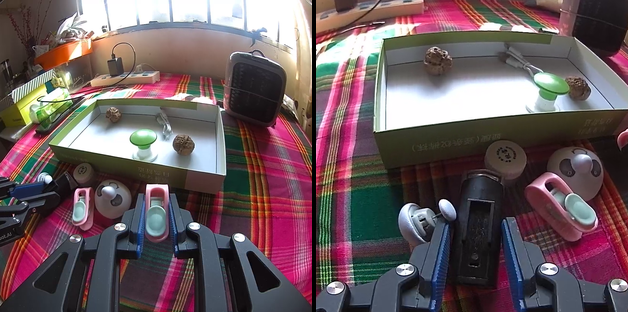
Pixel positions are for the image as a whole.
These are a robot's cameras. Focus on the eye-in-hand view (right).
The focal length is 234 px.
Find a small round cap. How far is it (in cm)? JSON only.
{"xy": [505, 156], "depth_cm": 14.8}
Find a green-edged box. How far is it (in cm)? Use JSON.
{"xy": [506, 135], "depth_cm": 15.6}
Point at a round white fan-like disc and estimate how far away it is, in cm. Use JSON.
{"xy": [577, 169], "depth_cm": 14.7}
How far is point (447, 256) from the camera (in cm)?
10.0
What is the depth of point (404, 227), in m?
0.111
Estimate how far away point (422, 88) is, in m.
0.209
